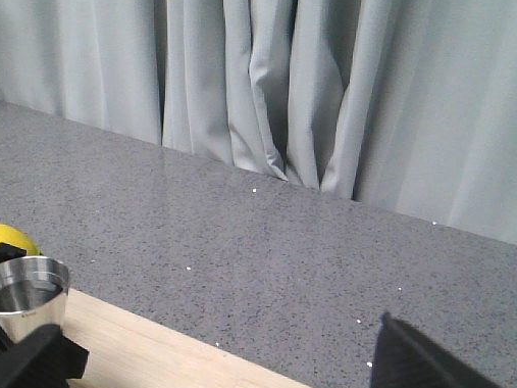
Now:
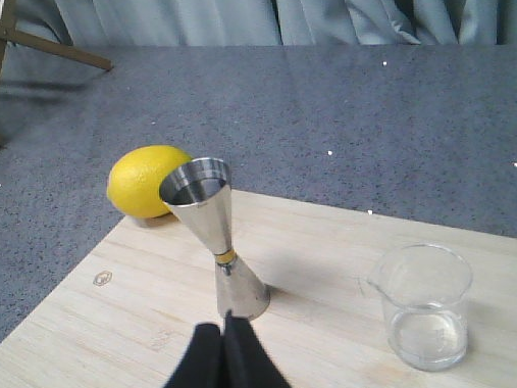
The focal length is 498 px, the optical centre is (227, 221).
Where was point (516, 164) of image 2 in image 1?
[358, 321]
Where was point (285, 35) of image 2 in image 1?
[166, 136]
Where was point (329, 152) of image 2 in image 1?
[188, 268]
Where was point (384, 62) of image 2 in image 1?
[254, 190]
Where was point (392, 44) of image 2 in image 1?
[263, 174]
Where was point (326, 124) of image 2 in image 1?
[190, 237]
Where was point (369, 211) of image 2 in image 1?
[217, 344]
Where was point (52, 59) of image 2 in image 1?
out of view
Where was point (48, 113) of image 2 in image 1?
out of view
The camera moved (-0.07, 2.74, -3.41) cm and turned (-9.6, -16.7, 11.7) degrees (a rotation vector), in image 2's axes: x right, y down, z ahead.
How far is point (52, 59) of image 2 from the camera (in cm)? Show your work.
In image 1: out of view, so can't triangulate
Depth by eye ≈ 101.4 cm
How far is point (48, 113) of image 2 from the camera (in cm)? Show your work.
In image 1: out of view, so can't triangulate
Depth by eye ≈ 80.6 cm
